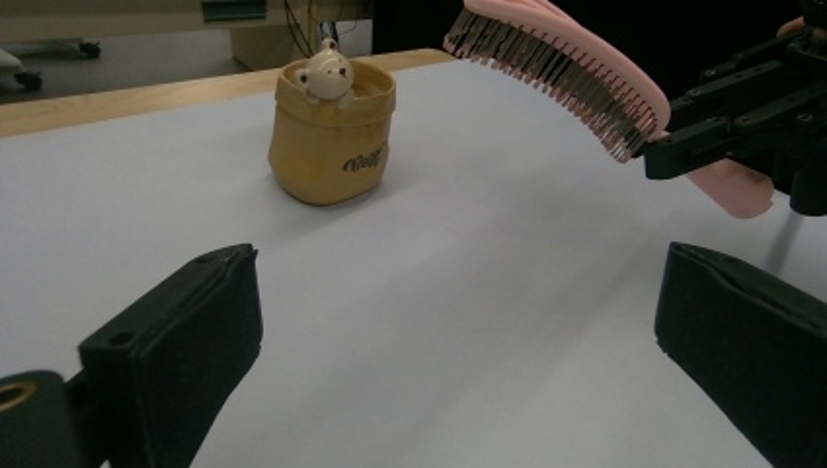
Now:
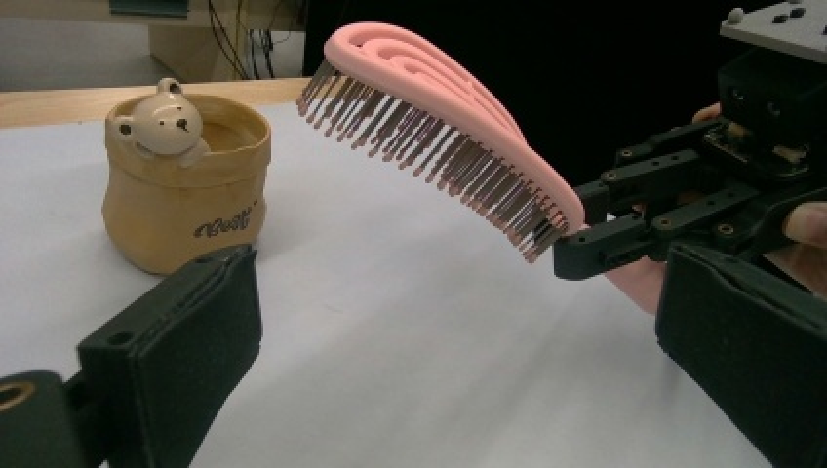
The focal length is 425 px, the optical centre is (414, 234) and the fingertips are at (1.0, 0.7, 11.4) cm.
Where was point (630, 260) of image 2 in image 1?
[715, 157]
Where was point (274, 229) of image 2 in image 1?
[393, 171]
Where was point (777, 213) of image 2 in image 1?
out of view
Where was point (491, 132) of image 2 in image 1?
[601, 50]
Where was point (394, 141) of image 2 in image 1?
[524, 62]
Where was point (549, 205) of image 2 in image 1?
[644, 110]
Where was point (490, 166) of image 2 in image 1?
[597, 82]
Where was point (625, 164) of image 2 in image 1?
[709, 81]
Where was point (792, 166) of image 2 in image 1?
out of view
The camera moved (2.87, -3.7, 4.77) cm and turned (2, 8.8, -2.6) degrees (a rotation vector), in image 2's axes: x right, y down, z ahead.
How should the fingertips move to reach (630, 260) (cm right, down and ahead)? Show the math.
In image 1: (715, 157)
Lens distortion: small
Corrected for the turn = (715, 157) rotated by (-2, -8.8, 2.6) degrees = (627, 189)
Shift in y = 189 − 260 = -71 px
Pixels from centre = 189 − 234 = -45 px
Depth = (focal length × move down − pixels from centre × move ahead) ÷ shift = (425 × (-3.7) − (-45) × 4.77) ÷ (-71) = (-1572.5 − (-214.65)) ÷ (-71) = -1357.85 ÷ (-71) = 19.1 cm
Right of the camera = (x − centre x) × depth ÷ focal length = (630 − 414) × 19.1 ÷ 425 = 9.7 cm
Down from the camera = (y − centre y) × depth ÷ focal length = (260 − 234) × 19.1 ÷ 425 = 1.2 cm
From the fingertips = (right, down, depth) − fingertips = (9.7, 1.2, 19.1) − (1.0, 0.7, 11.4) = (8.7, 0.5, 7.7) cm
Would closing now pinch that exact spot? no
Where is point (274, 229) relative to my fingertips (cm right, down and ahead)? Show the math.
In image 1: (393, 171)
Lens distortion: small
Corrected for the turn = (393, 171) rotated by (-2, -8.8, 2.6) degrees = (329, 183)
Shift in x = 329 − 274 = 55 px
Pixels from centre = 329 − 414 = -85 px
Depth = (focal length × move right − pixels from centre × move ahead) ÷ shift = (425 × 2.87 − (-85) × 4.77) ÷ 55 = (1219.75 − (-405.45)) ÷ 55 = 1625.2 ÷ 55 = 29.5 cm
Right of the camera = (x − centre x) × depth ÷ focal length = (274 − 414) × 29.5 ÷ 425 = -9.7 cm
Down from the camera = (y − centre y) × depth ÷ focal length = (229 − 234) × 29.5 ÷ 425 = -0.3 cm
From the fingertips = (right, down, depth) − fingertips = (-9.7, -0.3, 29.5) − (1.0, 0.7, 11.4) = (-10.7, -1.0, 18.1) cm
Would closing now pinch that exact spot? no
